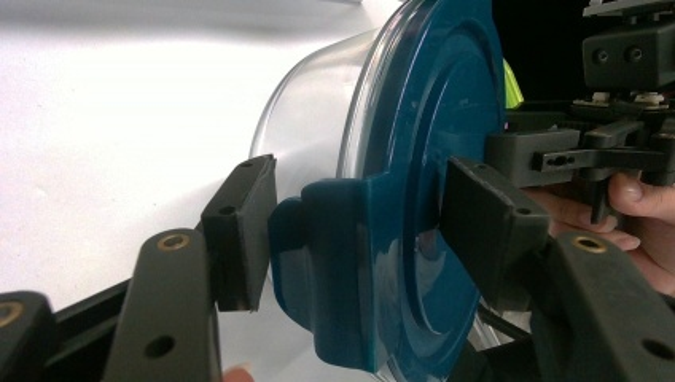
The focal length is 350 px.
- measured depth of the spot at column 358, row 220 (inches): 3.3
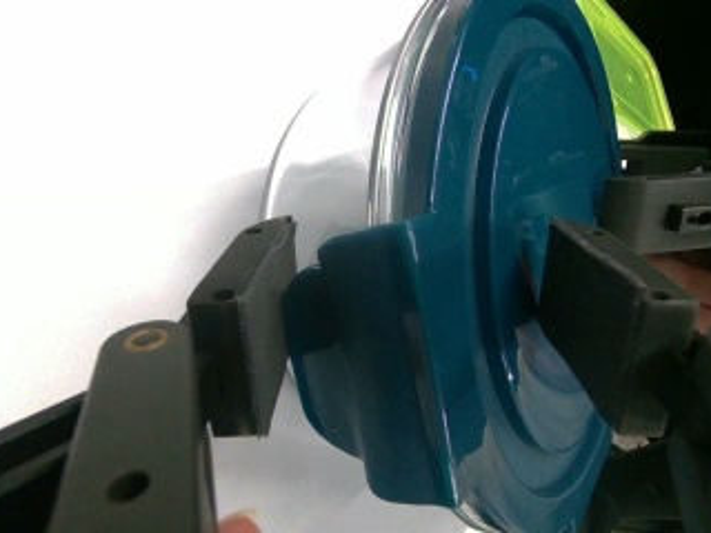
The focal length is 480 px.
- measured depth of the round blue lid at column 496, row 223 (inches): 3.9
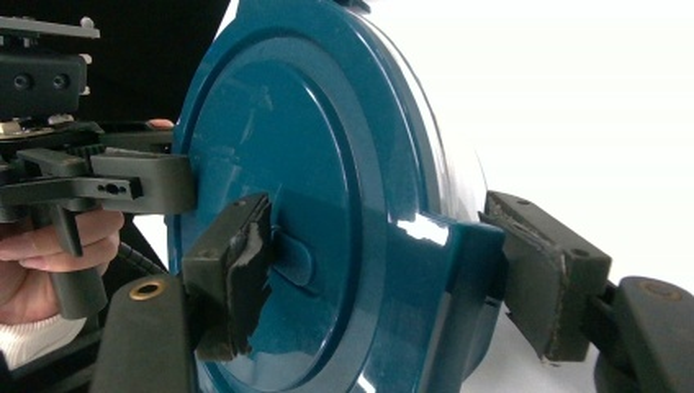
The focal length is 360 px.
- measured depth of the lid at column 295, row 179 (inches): 3.5
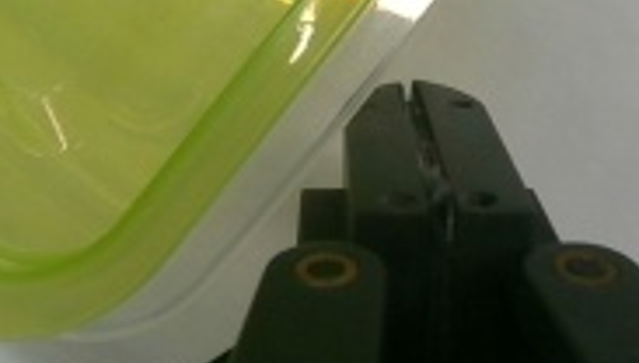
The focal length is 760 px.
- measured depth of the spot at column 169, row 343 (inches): 6.7
